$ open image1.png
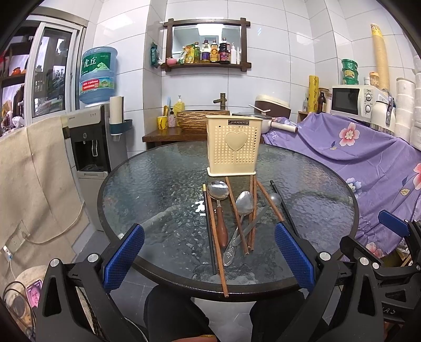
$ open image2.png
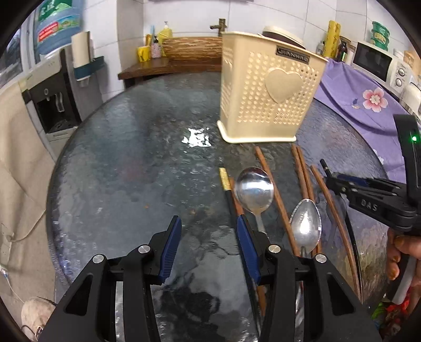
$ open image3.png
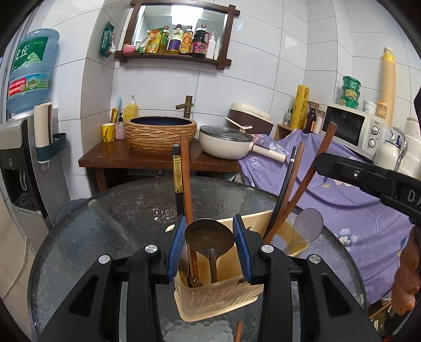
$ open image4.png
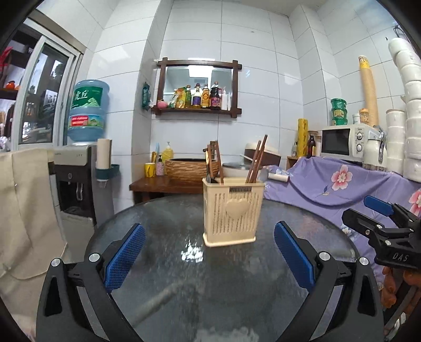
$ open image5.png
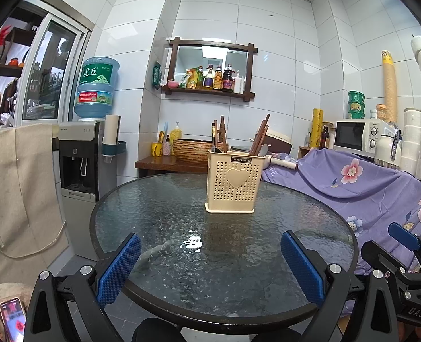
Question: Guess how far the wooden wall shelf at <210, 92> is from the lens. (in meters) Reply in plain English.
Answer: From where the picture was taken, the wooden wall shelf at <210, 92> is about 1.322 metres away.

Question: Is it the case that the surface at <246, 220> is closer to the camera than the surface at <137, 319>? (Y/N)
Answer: Y

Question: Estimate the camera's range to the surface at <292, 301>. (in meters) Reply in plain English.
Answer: The surface at <292, 301> lies at roughly 0.173 metres from the camera.

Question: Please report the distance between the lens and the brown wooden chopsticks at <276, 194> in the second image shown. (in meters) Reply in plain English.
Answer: The brown wooden chopsticks at <276, 194> in the second image shown appears at a camera distance of 0.173 metres.

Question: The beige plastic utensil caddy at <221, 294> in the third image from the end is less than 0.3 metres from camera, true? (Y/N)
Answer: Y

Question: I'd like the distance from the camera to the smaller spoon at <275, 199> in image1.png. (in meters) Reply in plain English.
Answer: The distance from the camera to the smaller spoon at <275, 199> in image1.png is 0.310 metres.

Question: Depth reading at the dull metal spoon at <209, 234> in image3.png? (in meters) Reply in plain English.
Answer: The range from the camera to the dull metal spoon at <209, 234> in image3.png is 0.125 metres.

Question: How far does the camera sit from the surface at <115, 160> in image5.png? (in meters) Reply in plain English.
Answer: The z-distance from the camera to the surface at <115, 160> in image5.png is 1.056 metres.

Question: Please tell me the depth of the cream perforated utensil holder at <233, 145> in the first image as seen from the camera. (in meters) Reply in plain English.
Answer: From where the picture was taken, the cream perforated utensil holder at <233, 145> in the first image is about 0.400 metres away.

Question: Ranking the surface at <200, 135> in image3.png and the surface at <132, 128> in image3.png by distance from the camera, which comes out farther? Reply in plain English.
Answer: When the surface at <200, 135> in image3.png and the surface at <132, 128> in image3.png are compared by camera distance, the farther is the surface at <200, 135> in image3.png.

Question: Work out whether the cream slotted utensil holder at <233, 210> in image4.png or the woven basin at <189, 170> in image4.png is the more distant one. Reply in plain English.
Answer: Depth comparison of the cream slotted utensil holder at <233, 210> in image4.png and the woven basin at <189, 170> in image4.png: the farther is the woven basin.

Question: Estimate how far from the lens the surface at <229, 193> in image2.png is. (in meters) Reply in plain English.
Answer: In camera coordinates, the surface at <229, 193> in image2.png has a depth of 0.181 metres.

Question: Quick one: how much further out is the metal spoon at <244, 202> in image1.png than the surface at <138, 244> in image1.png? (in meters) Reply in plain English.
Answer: Along the depth axis, the metal spoon at <244, 202> in image1.png lies beyond the surface at <138, 244> in image1.png by 0.196 metres.

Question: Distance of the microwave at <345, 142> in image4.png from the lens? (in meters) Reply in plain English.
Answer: From where the picture was taken, the microwave at <345, 142> in image4.png is about 0.792 metres away.

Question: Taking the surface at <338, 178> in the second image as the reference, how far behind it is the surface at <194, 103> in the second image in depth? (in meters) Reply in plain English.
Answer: The depth of the surface at <194, 103> in the second image minus the depth of the surface at <338, 178> in the second image comes out to 0.163 metres.

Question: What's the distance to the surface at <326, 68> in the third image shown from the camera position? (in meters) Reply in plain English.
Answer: The surface at <326, 68> in the third image shown appears at a camera distance of 0.787 metres.

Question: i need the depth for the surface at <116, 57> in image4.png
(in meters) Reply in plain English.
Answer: The surface at <116, 57> in image4.png lies at roughly 0.812 metres from the camera.

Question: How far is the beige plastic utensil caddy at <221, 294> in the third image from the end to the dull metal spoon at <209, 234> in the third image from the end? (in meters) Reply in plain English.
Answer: A straight line from the beige plastic utensil caddy at <221, 294> in the third image from the end to the dull metal spoon at <209, 234> in the third image from the end would be 0.067 metres long.

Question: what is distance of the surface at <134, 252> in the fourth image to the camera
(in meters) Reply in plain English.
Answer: The distance between the camera and the surface at <134, 252> in the fourth image comes out to 0.094 metres.

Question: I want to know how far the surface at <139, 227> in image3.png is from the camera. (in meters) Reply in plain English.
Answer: From the lens, the surface at <139, 227> in image3.png is about 0.333 metres away.

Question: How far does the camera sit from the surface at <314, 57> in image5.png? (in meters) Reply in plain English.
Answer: From where the picture was taken, the surface at <314, 57> in image5.png is about 1.283 metres away.

